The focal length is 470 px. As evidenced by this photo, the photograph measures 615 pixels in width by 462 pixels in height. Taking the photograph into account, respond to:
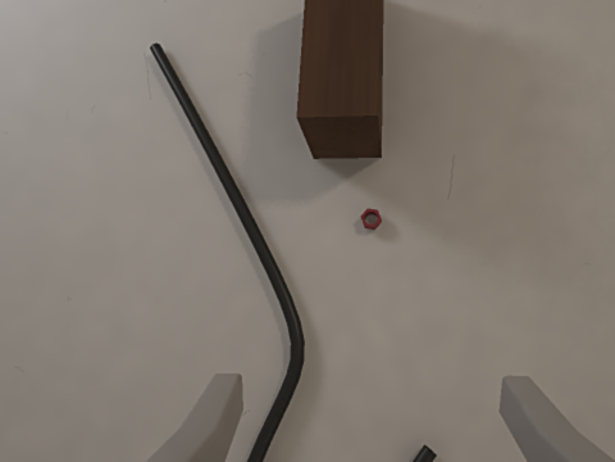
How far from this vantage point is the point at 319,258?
9.60 inches

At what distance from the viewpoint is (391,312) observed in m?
0.229

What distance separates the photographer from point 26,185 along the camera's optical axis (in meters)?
0.291

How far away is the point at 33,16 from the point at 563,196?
352mm

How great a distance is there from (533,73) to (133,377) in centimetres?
26.8

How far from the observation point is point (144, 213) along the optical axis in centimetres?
27.1

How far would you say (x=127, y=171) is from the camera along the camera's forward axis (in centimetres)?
28.1

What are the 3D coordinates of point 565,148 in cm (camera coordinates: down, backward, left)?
(-4.4, -23.5, -13.6)

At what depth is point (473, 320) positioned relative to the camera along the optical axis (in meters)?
0.220

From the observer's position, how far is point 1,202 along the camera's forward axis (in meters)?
0.290

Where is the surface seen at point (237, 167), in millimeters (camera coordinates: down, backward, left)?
(-36, -268, 39)

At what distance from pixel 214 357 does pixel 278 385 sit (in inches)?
1.42

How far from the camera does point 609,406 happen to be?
0.199 m

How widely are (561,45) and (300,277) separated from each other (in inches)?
7.71

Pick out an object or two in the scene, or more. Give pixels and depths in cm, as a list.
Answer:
- block [341, 78]: 22.0 cm
- nut [368, 213]: 24.2 cm

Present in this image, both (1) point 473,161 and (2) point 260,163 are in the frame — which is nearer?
(1) point 473,161
